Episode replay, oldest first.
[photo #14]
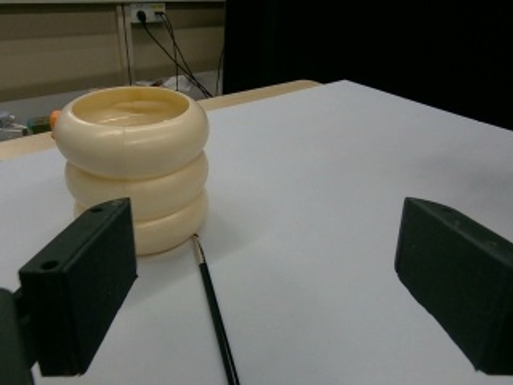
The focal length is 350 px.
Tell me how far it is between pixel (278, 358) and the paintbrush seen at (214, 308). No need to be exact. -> 5 cm.
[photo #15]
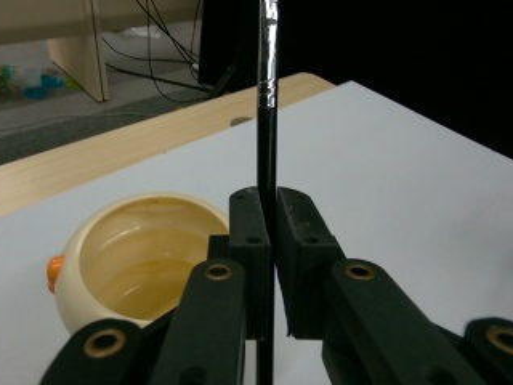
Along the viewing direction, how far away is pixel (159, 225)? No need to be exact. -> 22 cm.
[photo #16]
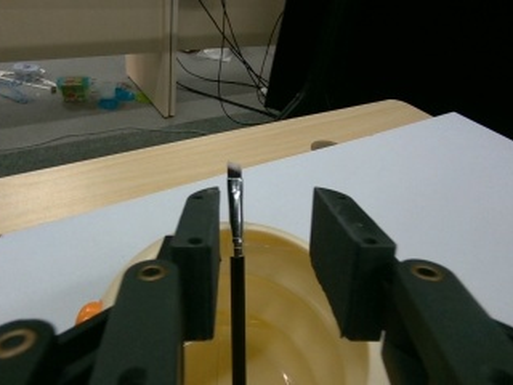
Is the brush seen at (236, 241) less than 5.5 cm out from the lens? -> No.
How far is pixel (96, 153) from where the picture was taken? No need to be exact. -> 143 cm.
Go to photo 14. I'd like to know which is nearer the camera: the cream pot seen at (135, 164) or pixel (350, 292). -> The cream pot seen at (135, 164).
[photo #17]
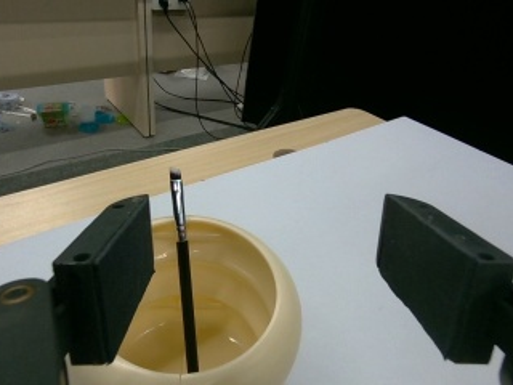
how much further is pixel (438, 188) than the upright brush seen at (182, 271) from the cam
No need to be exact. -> 26 cm.
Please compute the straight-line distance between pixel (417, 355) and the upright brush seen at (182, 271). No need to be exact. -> 18 cm.
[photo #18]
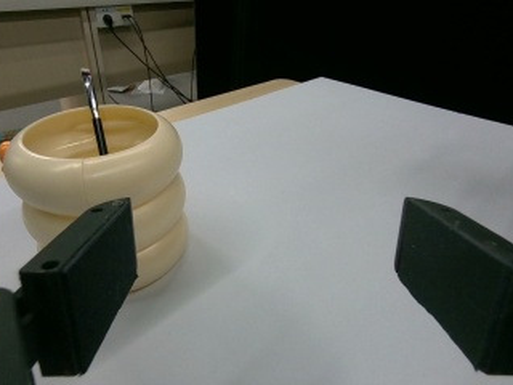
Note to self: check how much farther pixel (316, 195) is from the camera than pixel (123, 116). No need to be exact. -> 9 cm.
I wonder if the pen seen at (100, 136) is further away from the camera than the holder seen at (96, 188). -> Yes.
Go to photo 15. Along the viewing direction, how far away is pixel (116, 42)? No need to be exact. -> 218 cm.
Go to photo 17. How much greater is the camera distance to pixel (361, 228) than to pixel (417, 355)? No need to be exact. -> 10 cm.
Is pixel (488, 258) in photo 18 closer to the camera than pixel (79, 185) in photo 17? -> Yes.
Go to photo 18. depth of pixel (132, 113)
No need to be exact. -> 24 cm.
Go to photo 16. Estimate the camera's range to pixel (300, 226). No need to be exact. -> 29 cm.
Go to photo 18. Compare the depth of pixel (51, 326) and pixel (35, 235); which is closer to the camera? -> Pixel (51, 326).
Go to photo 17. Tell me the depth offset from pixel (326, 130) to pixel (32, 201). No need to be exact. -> -22 cm.
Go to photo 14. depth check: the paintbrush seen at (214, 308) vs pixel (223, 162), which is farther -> Pixel (223, 162).
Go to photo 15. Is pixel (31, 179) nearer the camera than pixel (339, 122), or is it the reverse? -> Pixel (31, 179).
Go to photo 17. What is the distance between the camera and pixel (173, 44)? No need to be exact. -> 156 cm.
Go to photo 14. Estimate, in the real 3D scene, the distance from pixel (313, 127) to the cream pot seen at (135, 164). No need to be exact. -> 33 cm.
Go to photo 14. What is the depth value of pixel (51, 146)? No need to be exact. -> 42 cm.
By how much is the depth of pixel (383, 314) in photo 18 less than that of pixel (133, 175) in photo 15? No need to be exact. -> 13 cm.
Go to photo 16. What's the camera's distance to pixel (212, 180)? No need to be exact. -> 32 cm.
